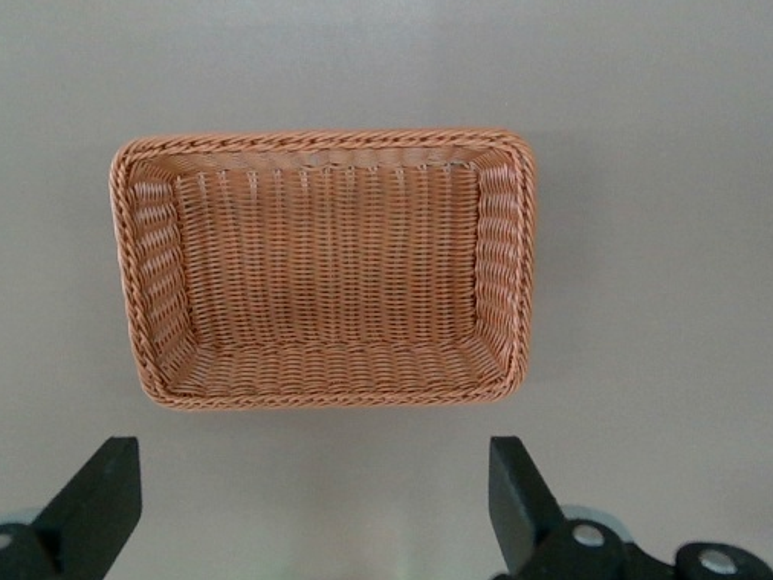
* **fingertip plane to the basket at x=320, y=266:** 386 millimeters
